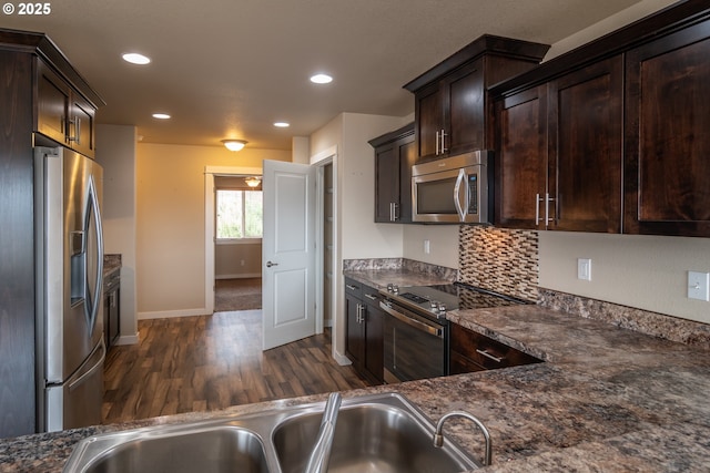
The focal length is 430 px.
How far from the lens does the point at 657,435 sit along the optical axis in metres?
0.88

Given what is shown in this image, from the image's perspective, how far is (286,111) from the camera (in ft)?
13.6

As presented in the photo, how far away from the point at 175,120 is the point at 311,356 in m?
2.86

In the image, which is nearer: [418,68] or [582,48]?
[582,48]

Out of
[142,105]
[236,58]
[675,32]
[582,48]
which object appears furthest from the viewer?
[142,105]

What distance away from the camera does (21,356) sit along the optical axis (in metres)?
2.03

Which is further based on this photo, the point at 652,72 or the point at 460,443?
the point at 652,72

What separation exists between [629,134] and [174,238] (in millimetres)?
5733

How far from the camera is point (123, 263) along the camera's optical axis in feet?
16.1

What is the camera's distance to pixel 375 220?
4203 millimetres

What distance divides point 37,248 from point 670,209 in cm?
270

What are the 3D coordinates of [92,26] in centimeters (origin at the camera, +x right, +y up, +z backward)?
(-141, 113, -230)

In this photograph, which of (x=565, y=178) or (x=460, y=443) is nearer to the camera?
(x=460, y=443)

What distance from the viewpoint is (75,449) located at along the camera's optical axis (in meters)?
0.99

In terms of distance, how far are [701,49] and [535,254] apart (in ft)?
4.53

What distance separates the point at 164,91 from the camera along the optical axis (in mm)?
3486

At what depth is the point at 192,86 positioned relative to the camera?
335 centimetres

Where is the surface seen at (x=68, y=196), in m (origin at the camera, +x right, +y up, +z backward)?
(-1.45, 0.20, -2.17)

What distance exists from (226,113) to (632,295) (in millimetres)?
3688

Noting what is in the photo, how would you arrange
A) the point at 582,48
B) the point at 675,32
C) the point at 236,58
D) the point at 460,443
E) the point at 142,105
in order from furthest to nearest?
the point at 142,105, the point at 236,58, the point at 582,48, the point at 675,32, the point at 460,443

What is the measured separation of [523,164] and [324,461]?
191 centimetres

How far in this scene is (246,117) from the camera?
4402 mm

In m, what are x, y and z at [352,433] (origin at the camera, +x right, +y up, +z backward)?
(-0.01, -0.56, -1.22)
